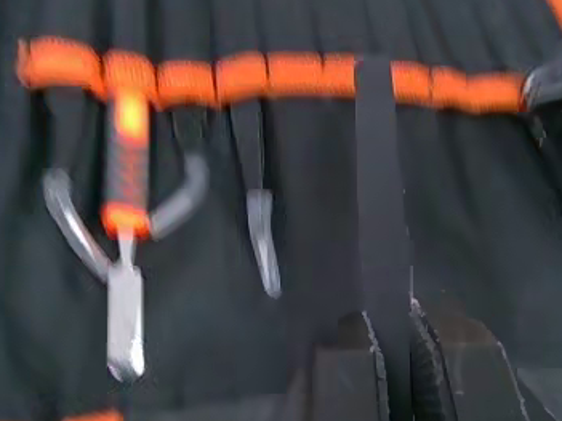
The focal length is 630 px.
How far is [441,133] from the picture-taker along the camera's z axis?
7.31 inches

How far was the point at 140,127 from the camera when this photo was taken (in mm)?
161

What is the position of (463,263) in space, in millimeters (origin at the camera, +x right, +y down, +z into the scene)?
(48, 14, 162)

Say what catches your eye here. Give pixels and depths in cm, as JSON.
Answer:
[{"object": "orange strip", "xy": [292, 76], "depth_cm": 18.0}]

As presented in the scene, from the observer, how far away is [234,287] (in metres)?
0.142

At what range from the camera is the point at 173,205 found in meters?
0.153

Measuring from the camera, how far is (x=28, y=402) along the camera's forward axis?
0.408ft

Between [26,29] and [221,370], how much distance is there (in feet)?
0.327

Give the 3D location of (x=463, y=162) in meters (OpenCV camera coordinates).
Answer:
(0.053, -0.014, 0.182)

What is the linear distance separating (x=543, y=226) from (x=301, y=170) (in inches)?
2.85

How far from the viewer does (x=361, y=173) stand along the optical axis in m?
0.120

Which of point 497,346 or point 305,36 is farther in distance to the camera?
point 305,36

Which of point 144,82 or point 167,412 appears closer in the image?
point 167,412

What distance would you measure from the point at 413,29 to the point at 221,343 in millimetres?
124

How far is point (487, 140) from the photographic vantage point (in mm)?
189

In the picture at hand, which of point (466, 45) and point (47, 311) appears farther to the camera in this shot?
point (466, 45)

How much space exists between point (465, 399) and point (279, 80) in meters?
0.128

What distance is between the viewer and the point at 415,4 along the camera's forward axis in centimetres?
21.4
